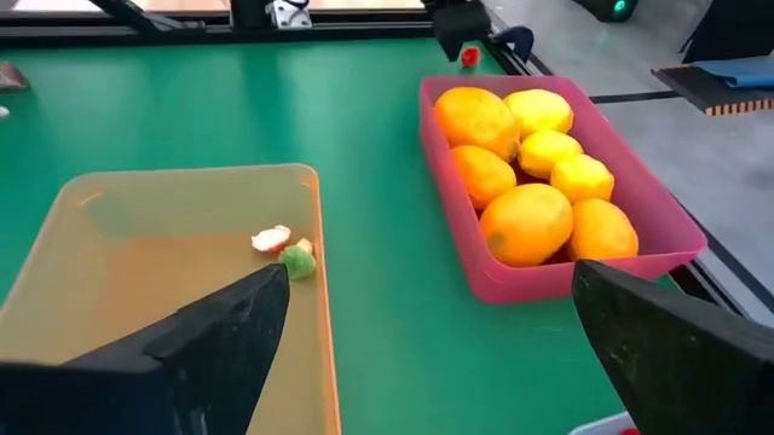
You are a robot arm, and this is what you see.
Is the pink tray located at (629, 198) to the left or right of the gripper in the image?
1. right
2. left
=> 1. right
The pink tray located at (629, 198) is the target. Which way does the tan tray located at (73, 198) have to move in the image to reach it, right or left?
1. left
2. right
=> 2. right
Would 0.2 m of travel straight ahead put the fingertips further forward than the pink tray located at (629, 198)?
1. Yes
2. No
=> 2. No
